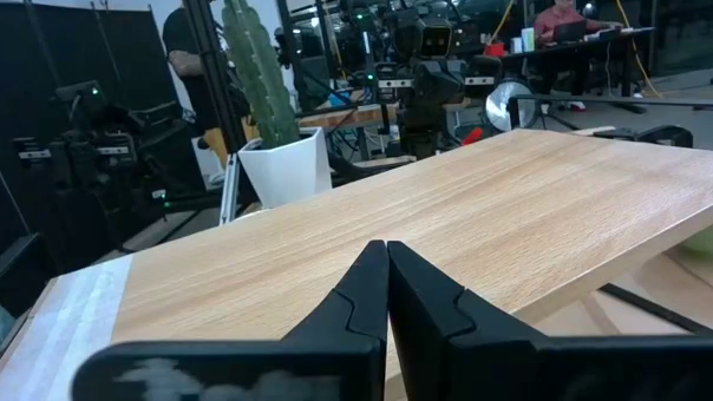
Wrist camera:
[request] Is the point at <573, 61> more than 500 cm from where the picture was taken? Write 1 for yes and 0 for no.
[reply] 0
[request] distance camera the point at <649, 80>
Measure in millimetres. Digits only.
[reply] 4051
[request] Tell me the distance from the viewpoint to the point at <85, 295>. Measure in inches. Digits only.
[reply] 9.0
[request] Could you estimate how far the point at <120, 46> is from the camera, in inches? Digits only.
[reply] 102.6
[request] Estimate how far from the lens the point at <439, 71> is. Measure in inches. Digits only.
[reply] 20.0
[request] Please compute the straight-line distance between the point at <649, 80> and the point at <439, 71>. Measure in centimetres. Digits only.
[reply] 478.5
